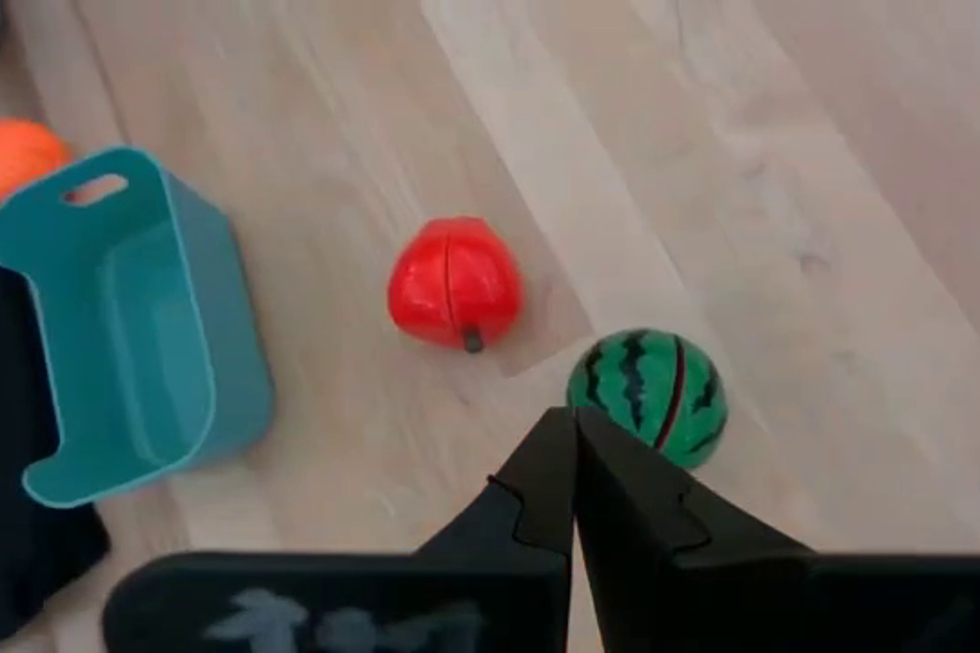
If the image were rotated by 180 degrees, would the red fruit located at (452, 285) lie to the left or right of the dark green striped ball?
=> right
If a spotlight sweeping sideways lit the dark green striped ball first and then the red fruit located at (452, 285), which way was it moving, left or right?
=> left
